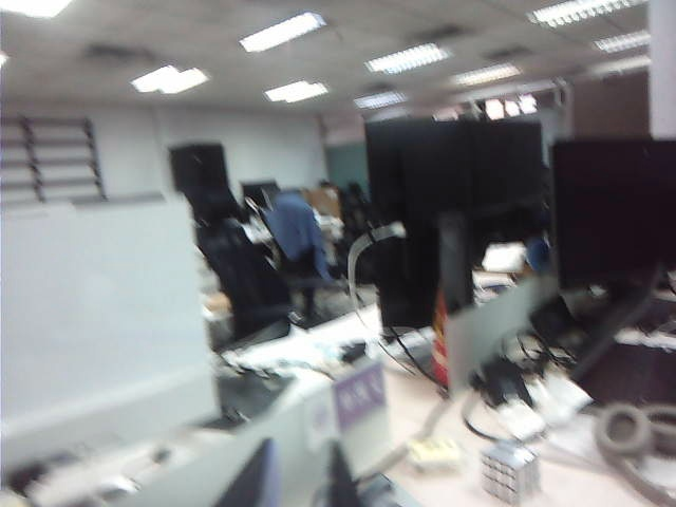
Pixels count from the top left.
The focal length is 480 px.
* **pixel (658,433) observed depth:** 0.72 m
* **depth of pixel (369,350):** 1.22 m
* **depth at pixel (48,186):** 5.19 m
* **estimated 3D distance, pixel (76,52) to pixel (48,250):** 4.69 m
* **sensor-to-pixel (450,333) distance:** 0.97 m
